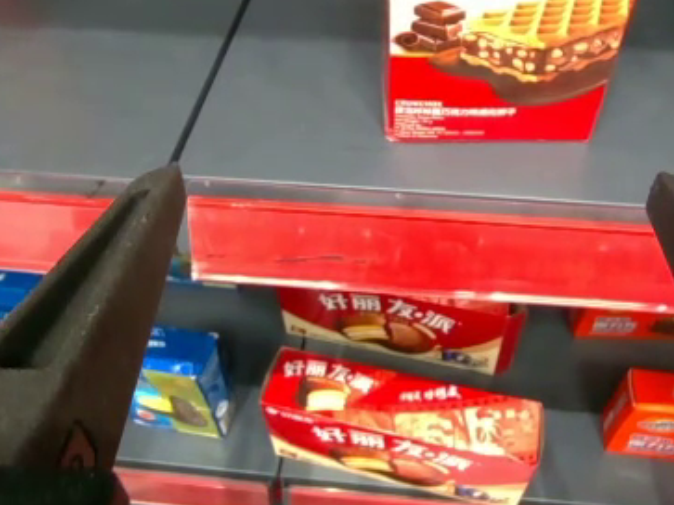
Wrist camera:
1. How long is the red carton at (437, 437), measured along its longest visible side? [centimeters] Return JSON.
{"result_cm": 23.6}
2. the depth at the red carton at (437, 437)? [centimeters] Return JSON.
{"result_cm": 50.6}
3. Find the distance between the glossy rectangular wafer box at (457, 333) and the camera. [centimeters] Return JSON.
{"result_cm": 61.5}
